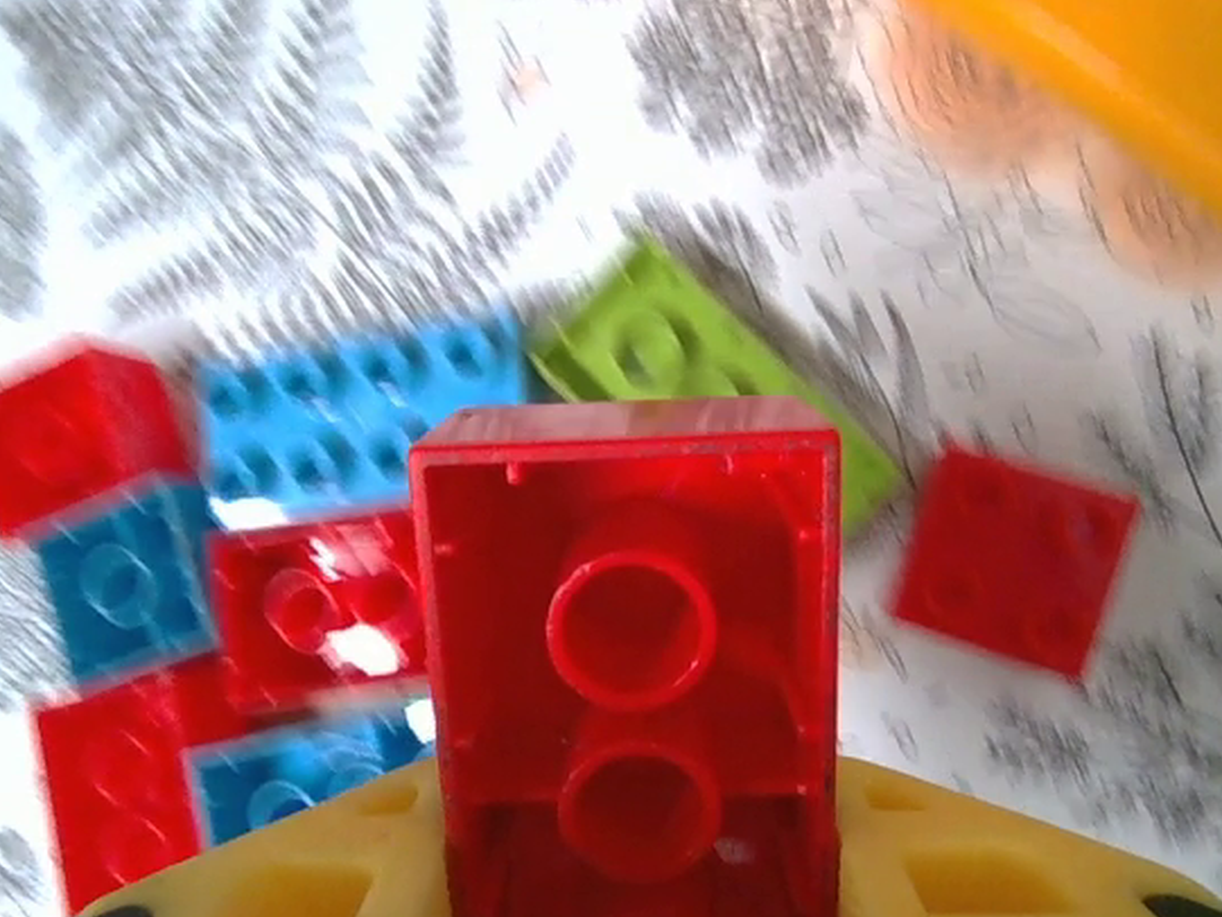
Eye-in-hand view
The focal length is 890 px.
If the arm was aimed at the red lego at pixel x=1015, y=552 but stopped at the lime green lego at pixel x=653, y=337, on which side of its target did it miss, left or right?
left
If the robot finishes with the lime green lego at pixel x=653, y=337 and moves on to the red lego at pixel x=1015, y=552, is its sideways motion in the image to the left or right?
right
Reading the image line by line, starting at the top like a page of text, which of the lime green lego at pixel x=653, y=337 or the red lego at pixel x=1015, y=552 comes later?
the red lego
